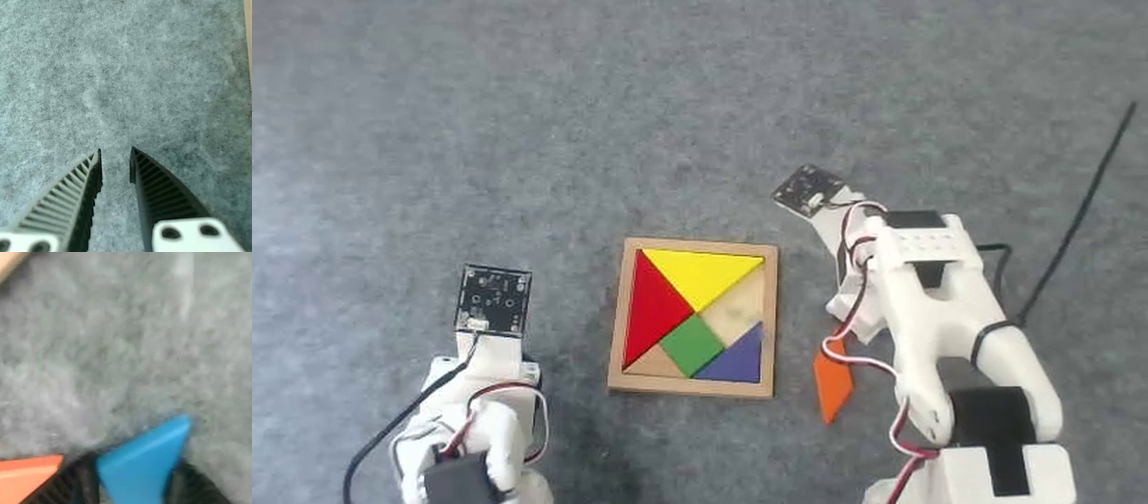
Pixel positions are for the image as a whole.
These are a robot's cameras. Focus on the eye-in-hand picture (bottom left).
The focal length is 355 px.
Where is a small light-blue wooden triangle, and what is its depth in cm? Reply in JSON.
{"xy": [143, 450], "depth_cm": 11.5}
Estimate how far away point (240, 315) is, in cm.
10.7
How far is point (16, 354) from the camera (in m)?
0.108
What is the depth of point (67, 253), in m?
0.097
